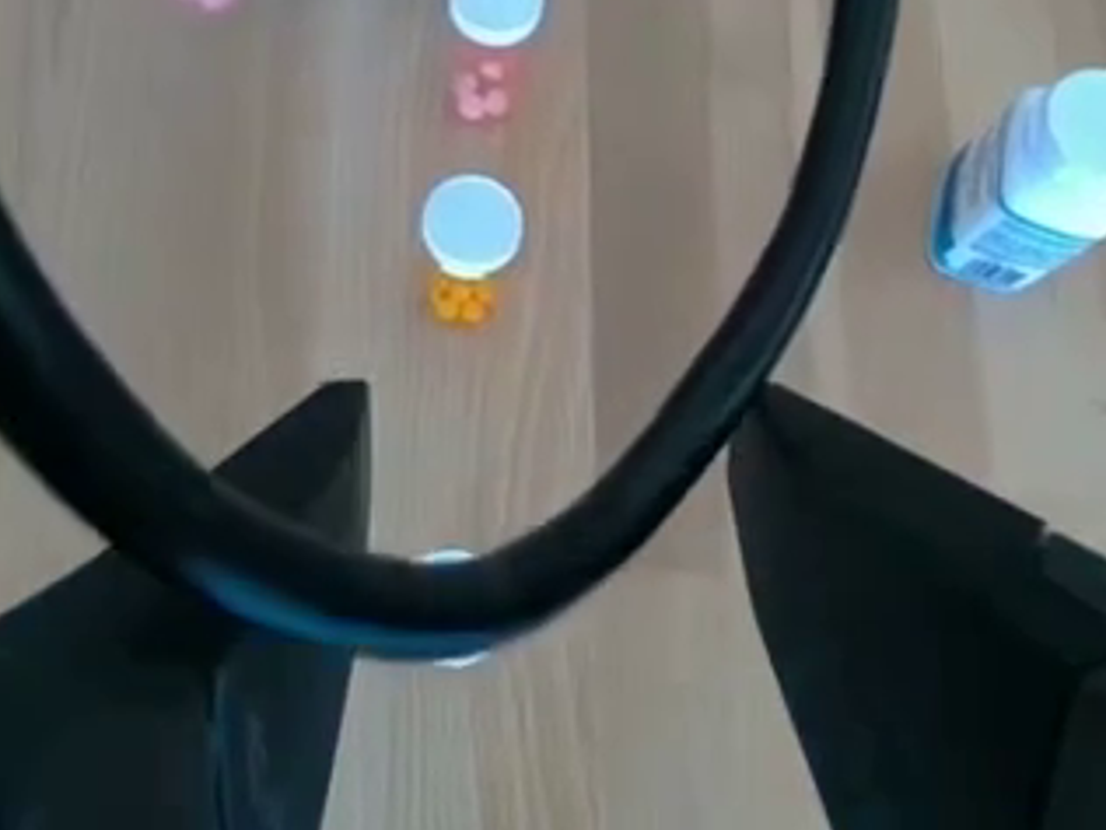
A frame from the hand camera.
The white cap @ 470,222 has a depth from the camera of 30 cm.
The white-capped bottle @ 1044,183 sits 35 cm from the camera.
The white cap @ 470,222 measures 3 cm across.
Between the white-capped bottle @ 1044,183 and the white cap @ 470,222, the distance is 19 cm.
